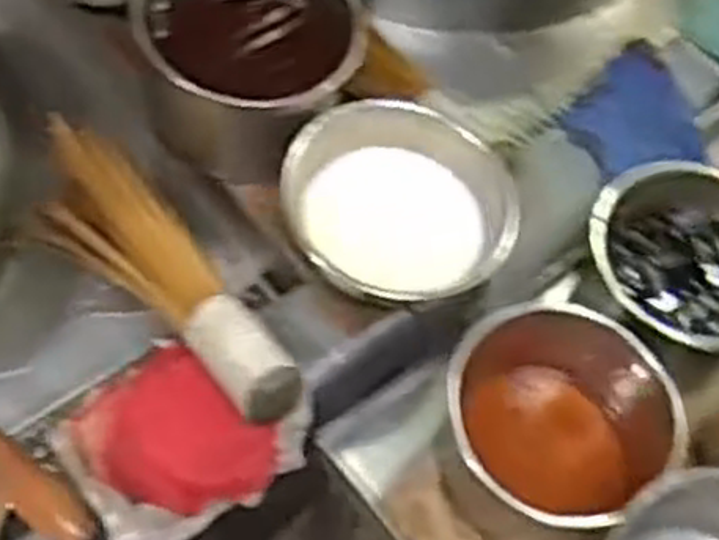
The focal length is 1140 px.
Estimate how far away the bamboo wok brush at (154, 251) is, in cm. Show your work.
Edge pixels: (54, 157), (300, 380)
Real span parallel to the image plane ~ 25.2 cm
Apparent span = sqrt((300 - 54)**2 + (380 - 157)**2) = 332 px
Depth = focal length * real span / apparent span = 1140 * 25.2 / 332 = 86.5 cm
